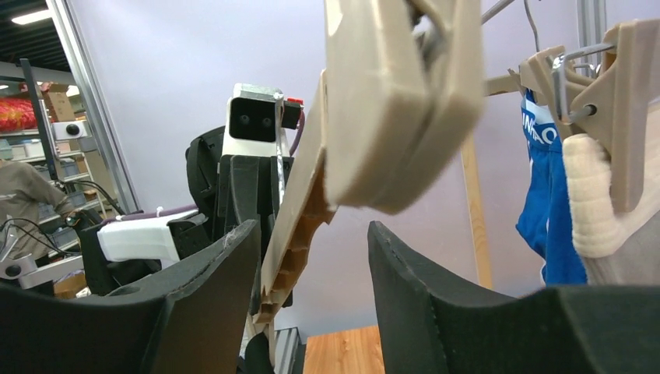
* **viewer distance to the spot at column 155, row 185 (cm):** 75.1
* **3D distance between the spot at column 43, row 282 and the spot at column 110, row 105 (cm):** 39.4
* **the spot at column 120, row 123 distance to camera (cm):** 72.3
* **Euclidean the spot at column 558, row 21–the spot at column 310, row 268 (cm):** 73.4
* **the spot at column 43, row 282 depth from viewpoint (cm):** 68.9
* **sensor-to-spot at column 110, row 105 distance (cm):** 71.5
